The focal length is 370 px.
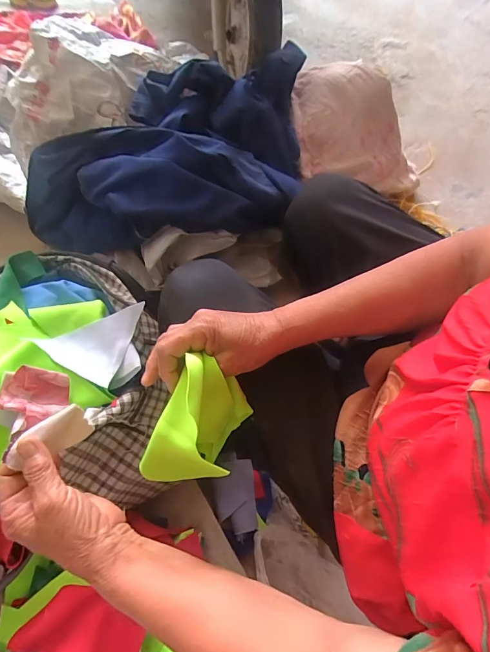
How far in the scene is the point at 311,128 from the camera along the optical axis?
79.1 centimetres

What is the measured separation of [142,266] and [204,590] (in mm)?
632

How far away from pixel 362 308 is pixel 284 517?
467 millimetres

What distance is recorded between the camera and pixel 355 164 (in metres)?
0.838

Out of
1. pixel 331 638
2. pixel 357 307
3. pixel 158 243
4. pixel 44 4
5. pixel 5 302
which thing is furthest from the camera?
pixel 44 4

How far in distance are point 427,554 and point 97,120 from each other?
2.738 ft

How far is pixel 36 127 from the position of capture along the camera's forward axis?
0.684 meters

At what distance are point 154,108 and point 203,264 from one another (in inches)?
19.51

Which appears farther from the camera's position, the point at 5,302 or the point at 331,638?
the point at 5,302

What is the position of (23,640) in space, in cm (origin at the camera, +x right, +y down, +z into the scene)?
(-25.8, 36.7, 42.3)

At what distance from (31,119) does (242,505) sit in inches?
32.48

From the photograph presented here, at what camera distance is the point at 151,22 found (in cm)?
126.9

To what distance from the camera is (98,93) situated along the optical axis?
0.694 meters

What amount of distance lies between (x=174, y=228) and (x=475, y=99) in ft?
3.595

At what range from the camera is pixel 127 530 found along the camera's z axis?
1.012ft

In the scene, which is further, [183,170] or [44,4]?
[44,4]

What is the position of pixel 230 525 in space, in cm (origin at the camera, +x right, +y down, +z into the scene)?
(-2.7, 36.7, 67.9)

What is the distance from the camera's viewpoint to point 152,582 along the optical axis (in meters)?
0.277

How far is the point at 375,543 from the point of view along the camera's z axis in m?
0.318

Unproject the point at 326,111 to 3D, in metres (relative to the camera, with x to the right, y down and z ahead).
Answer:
(0.174, -0.458, 0.788)

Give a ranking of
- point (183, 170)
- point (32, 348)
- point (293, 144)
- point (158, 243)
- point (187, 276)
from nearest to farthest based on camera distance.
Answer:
point (187, 276), point (32, 348), point (183, 170), point (158, 243), point (293, 144)

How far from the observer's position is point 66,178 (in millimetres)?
684

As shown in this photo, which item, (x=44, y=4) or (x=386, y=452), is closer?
(x=386, y=452)
